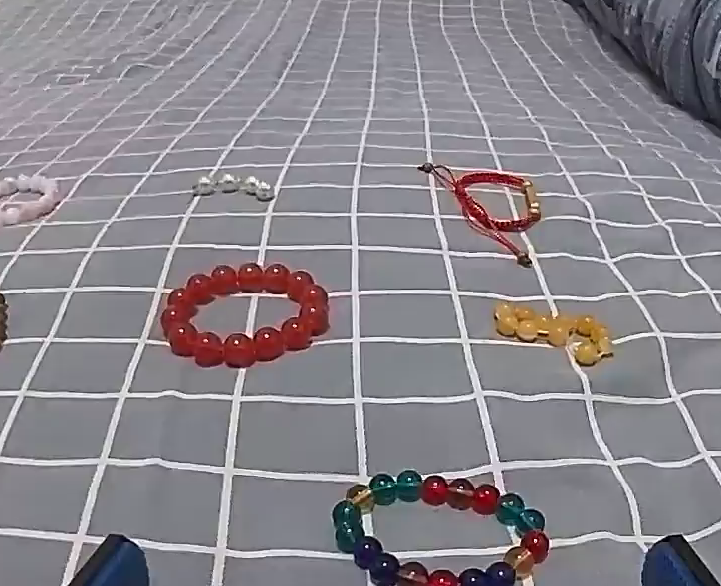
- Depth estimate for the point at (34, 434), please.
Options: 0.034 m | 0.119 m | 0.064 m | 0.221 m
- 0.221 m
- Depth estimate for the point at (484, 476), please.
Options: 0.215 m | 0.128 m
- 0.215 m
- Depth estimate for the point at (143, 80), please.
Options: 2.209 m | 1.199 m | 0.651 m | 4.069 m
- 0.651 m
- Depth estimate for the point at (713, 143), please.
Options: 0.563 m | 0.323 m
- 0.563 m
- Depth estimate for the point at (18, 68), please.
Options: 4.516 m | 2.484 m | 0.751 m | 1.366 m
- 0.751 m
